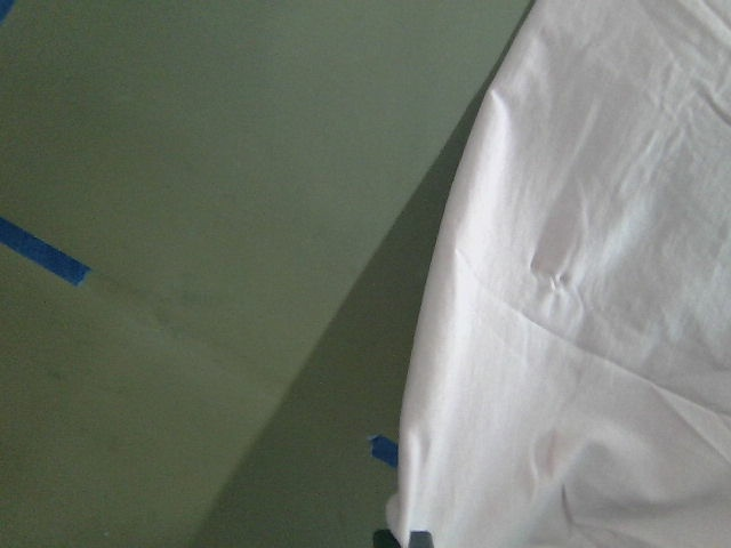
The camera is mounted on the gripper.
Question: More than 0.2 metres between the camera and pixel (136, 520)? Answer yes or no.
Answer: yes

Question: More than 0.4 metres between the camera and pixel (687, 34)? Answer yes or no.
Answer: no

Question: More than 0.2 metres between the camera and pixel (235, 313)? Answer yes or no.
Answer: yes

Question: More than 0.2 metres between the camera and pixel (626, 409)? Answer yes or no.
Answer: yes

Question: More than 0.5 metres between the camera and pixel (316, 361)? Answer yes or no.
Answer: no

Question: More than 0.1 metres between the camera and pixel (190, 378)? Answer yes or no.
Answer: yes

